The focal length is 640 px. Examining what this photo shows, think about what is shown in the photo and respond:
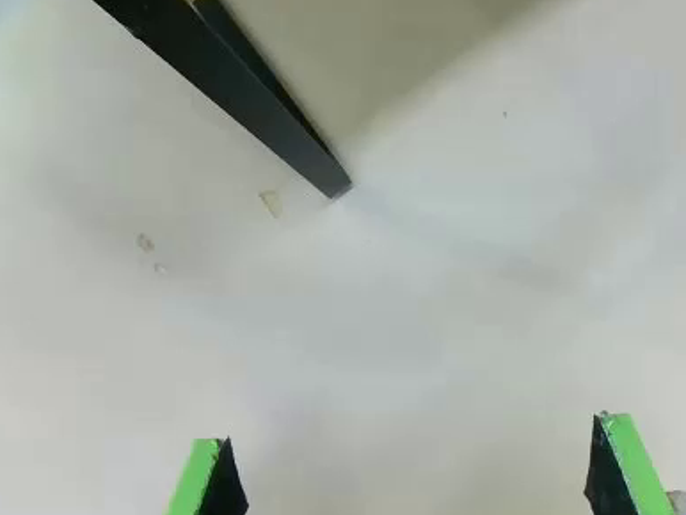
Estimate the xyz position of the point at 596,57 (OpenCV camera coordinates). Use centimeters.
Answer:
(10.1, -8.0, 23.7)

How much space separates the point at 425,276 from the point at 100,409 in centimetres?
15.3

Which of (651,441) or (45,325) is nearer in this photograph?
(651,441)

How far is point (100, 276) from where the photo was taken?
27.3 centimetres

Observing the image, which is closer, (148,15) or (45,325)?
(148,15)

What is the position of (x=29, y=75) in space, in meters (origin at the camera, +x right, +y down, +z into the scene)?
(-0.163, -0.093, 0.298)

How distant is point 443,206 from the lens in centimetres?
24.4

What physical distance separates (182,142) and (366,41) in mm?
90

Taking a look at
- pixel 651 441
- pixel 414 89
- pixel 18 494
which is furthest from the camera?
pixel 18 494

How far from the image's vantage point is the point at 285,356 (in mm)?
251

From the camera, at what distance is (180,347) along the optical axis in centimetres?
26.1

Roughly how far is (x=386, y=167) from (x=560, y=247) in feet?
0.24

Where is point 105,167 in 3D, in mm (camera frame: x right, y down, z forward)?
(-108, -41, 280)

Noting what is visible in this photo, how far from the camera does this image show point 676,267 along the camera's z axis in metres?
0.22

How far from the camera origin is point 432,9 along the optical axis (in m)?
0.26

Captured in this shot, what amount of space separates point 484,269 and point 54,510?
22.3cm

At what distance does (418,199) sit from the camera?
0.25 meters

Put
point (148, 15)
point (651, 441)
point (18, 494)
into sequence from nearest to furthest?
1. point (148, 15)
2. point (651, 441)
3. point (18, 494)

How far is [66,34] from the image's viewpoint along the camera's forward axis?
296mm

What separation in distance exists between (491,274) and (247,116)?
120mm

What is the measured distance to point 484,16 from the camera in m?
0.25

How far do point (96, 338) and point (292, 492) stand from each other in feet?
0.36

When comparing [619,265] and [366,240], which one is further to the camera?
[366,240]
